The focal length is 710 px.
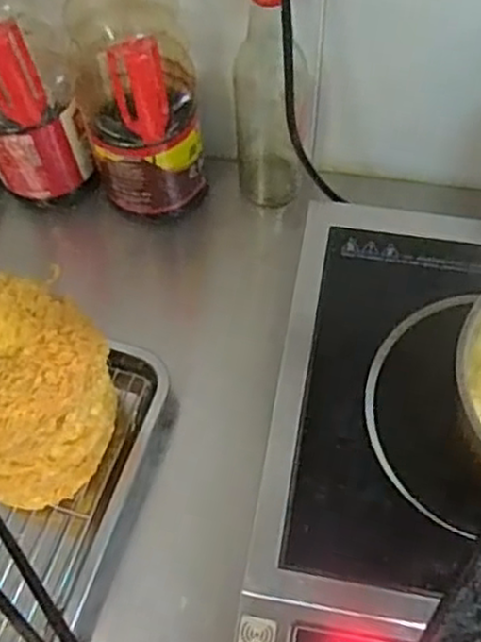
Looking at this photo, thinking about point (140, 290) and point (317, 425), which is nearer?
point (317, 425)

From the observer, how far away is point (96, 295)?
867 millimetres

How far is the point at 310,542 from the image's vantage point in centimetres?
51.5

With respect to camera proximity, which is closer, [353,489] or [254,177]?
[353,489]

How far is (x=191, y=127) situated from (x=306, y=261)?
184 millimetres

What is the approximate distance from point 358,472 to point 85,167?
0.442m

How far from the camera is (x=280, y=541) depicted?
20.25 inches

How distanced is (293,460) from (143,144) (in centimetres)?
33.2

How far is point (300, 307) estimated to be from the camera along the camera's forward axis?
60.7 cm

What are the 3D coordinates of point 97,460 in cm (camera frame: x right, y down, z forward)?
(-12.7, 12.5, 63.0)

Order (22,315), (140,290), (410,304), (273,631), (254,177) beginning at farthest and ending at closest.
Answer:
(140,290) → (254,177) → (410,304) → (22,315) → (273,631)

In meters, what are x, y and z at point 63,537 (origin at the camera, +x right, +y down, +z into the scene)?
(-0.155, 0.191, 0.618)

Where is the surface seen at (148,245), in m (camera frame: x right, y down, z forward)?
(-0.109, -0.088, 0.843)

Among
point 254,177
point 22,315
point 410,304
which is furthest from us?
point 254,177

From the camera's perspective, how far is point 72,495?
2.048 feet

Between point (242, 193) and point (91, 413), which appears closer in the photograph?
point (91, 413)

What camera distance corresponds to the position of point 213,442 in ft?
2.305

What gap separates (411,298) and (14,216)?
1.604 ft

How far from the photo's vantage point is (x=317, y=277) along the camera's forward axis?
0.620 metres

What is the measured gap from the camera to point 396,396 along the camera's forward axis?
565 millimetres

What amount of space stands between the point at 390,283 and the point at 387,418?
123mm

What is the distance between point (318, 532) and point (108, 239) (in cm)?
45.2

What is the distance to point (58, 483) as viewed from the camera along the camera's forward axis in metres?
0.606
